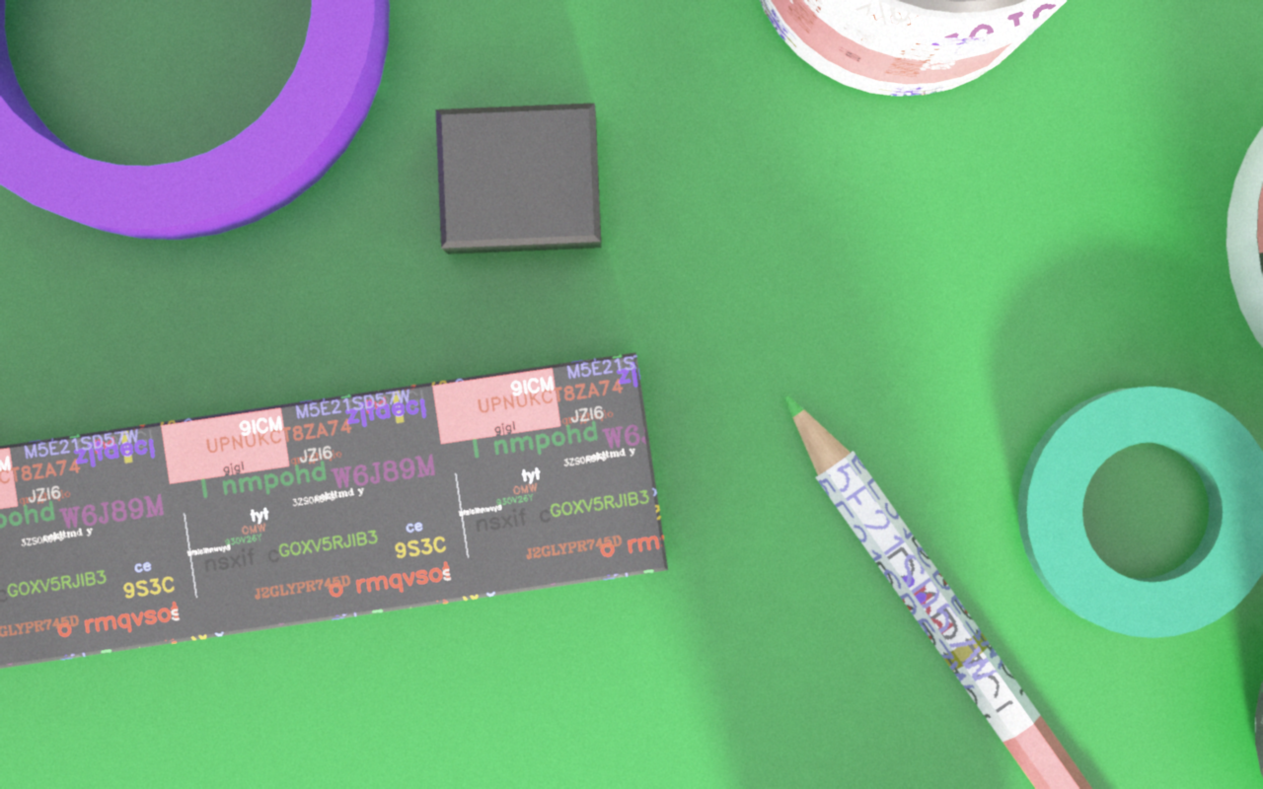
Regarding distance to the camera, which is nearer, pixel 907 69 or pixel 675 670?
pixel 907 69

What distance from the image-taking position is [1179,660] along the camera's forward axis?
2.714 feet

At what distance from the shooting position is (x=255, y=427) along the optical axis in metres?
0.789

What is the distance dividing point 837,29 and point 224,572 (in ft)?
0.601

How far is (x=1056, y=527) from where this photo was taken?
0.808 meters

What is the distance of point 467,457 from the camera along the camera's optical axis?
789 mm

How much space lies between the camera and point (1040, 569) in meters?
0.810

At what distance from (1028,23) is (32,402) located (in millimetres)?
263

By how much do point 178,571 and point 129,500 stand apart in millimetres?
19

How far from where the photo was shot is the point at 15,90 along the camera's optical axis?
815 mm

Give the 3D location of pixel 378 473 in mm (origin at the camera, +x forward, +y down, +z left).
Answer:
(789, 18, 56)

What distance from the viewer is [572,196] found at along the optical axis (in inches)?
31.25

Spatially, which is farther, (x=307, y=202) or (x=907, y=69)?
(x=307, y=202)

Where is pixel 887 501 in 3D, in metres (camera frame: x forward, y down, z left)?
(0.821, 0.025, -0.059)

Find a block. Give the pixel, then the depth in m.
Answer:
(518,179), 0.794 m

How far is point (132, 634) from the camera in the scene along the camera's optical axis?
788 millimetres
